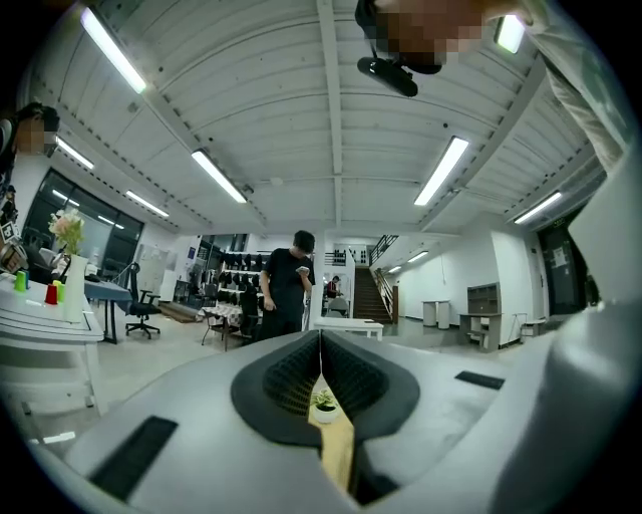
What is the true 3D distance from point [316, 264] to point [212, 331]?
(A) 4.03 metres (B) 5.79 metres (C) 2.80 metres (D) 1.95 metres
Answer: (C) 2.80 metres
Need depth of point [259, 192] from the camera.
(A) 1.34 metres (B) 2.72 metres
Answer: (B) 2.72 metres
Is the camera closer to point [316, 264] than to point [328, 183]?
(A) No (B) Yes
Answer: (A) No
